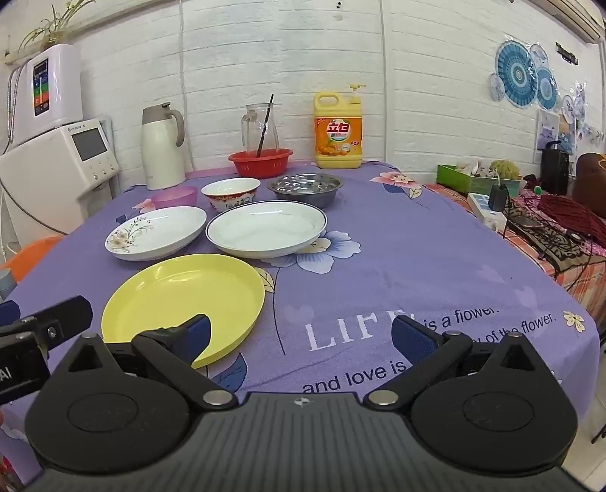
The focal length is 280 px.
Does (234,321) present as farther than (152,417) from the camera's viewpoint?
Yes

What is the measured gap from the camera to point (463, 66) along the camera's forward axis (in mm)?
786

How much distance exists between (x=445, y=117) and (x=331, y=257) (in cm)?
87.5

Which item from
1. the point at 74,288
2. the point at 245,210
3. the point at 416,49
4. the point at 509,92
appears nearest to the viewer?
the point at 74,288

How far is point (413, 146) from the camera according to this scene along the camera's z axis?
92.9cm

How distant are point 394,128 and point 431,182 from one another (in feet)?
0.874

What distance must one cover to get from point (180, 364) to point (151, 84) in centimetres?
98.9

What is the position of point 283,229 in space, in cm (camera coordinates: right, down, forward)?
(-3.1, -2.7, 43.7)

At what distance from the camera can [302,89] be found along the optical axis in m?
0.807

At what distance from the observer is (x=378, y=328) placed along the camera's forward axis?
244 mm

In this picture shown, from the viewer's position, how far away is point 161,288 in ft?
1.023

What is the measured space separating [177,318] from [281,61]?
2.708ft

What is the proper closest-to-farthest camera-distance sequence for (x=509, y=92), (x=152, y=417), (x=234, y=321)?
(x=152, y=417) < (x=234, y=321) < (x=509, y=92)

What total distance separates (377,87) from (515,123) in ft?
2.293

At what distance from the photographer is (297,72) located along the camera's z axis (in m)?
0.779

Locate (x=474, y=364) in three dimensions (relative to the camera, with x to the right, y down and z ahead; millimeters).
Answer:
(56, 39, 74)

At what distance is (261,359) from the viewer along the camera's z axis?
0.221 m

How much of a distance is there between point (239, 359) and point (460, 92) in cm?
112.8

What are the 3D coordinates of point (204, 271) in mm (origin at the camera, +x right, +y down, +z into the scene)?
(-123, 31, 339)

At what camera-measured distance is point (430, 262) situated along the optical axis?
0.340 metres

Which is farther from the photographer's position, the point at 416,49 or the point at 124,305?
the point at 416,49

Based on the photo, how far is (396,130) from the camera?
2.943 feet

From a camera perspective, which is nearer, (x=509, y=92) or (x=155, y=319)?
(x=155, y=319)
